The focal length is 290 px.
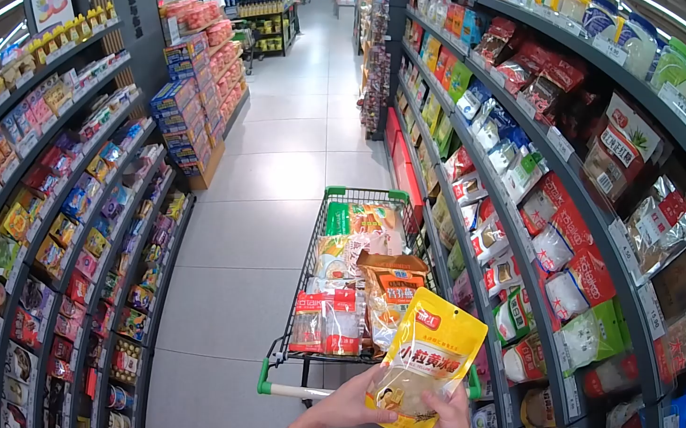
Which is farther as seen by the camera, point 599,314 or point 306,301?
point 306,301

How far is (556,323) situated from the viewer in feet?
1.73

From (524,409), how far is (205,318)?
171.7 centimetres

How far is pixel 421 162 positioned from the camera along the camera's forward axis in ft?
5.67

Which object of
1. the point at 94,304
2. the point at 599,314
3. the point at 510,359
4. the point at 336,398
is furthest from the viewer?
the point at 94,304

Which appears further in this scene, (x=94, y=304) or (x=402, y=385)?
(x=94, y=304)

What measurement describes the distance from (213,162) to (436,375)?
2410 millimetres

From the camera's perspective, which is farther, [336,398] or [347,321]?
[347,321]

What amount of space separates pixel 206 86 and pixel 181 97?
1.107 feet

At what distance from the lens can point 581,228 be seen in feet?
1.78

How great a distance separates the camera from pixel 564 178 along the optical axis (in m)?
0.52

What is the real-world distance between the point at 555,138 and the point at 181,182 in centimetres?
220.0

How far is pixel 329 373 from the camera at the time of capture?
4.526ft

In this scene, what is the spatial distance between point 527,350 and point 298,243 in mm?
1515

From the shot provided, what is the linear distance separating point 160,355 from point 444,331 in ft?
5.68

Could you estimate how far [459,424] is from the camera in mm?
332

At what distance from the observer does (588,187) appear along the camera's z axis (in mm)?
444

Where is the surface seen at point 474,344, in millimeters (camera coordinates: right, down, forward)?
(227, 220, 424)

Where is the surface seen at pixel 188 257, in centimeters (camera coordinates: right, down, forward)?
(-106.7, 28.5, 178.6)

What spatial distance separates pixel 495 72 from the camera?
31.40 inches

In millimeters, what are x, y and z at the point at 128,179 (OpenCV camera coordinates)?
(-1288, -231, 1387)

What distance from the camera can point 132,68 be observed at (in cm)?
146.3

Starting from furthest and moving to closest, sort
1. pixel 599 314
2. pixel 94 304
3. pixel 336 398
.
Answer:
pixel 94 304, pixel 599 314, pixel 336 398
